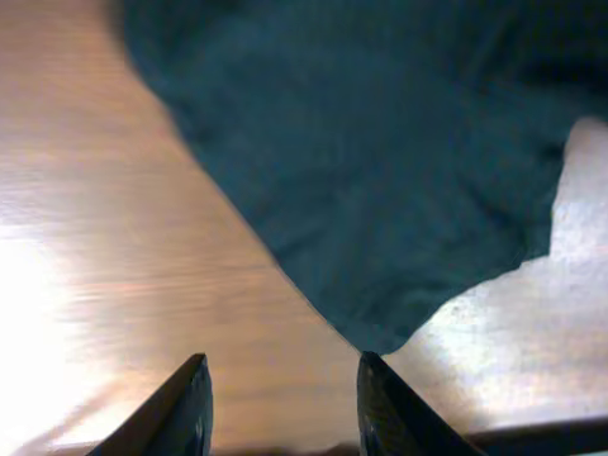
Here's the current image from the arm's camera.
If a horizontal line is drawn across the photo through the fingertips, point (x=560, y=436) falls below it.
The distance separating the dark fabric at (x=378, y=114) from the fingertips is 12.0cm.
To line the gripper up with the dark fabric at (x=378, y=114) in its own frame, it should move 3.9cm right and 3.9cm up.
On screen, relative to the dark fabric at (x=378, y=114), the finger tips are lower.
